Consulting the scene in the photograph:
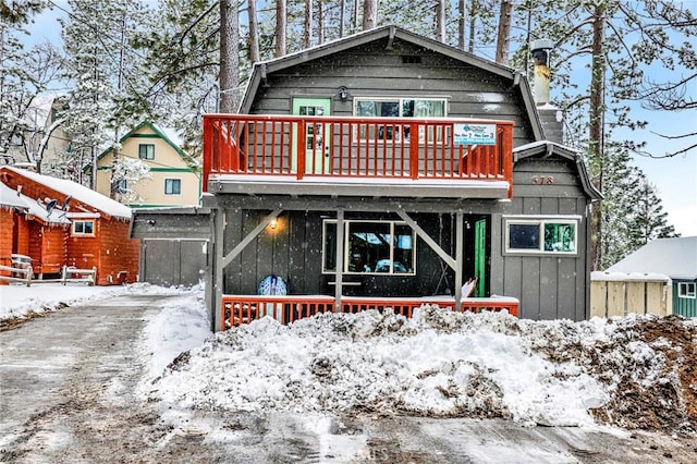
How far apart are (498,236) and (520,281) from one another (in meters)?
0.98

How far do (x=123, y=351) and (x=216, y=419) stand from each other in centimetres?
415

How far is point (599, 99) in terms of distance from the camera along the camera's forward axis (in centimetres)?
1894

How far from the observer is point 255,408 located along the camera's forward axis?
20.0 ft

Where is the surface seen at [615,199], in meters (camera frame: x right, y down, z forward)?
(15.70, -1.89, 32.75)

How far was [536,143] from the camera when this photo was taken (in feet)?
36.5

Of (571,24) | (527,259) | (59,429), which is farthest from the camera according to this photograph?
(571,24)

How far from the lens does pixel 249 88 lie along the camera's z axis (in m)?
11.7

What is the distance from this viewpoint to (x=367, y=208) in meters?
9.29

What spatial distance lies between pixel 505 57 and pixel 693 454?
13827 millimetres

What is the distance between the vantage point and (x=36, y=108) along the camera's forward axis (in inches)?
1206

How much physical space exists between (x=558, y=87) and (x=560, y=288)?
1366cm

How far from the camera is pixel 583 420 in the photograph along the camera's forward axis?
19.3ft

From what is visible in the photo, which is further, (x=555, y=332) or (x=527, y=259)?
(x=527, y=259)

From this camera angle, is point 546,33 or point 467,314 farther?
point 546,33

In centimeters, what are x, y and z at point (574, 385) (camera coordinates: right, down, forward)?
(266, 180, 658)

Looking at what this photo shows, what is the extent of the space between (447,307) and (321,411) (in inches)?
152

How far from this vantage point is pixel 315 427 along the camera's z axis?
5547 mm

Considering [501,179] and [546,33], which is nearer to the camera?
[501,179]

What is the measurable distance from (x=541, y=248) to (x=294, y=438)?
292 inches

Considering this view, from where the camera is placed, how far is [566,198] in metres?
11.2

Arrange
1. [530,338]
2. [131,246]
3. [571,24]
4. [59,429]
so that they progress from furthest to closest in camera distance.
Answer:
1. [131,246]
2. [571,24]
3. [530,338]
4. [59,429]

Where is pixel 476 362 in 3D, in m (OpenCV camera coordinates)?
(1.60, 1.62, 6.95)
